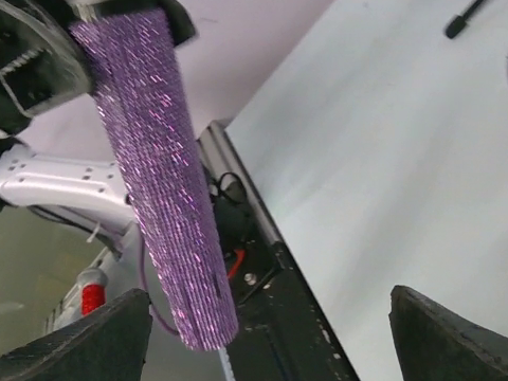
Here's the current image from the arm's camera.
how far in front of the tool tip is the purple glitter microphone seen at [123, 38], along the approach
97 millimeters
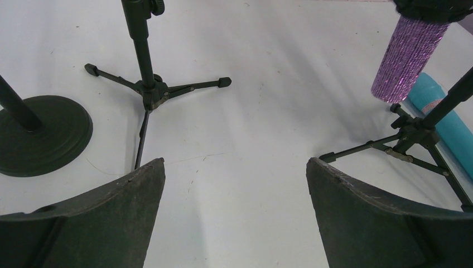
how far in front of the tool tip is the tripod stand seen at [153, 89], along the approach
157 millimeters
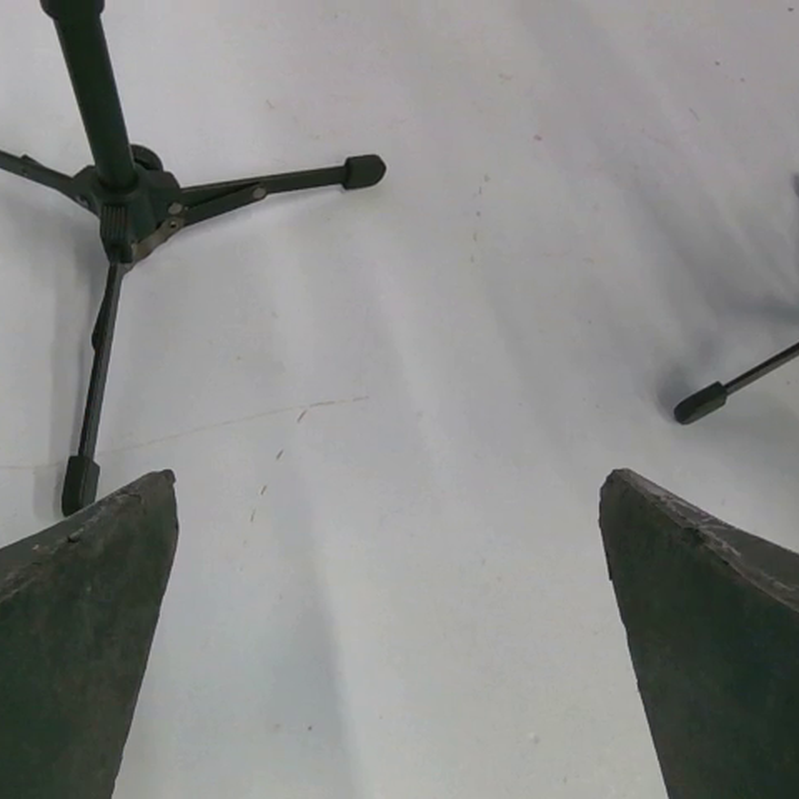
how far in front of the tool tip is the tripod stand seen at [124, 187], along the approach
160 millimeters
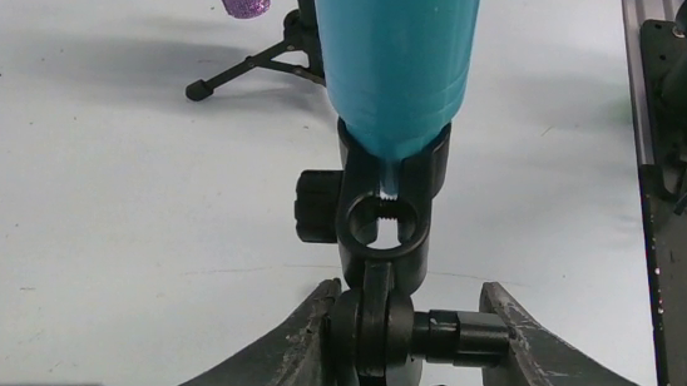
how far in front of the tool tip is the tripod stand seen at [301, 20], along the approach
315 millimeters
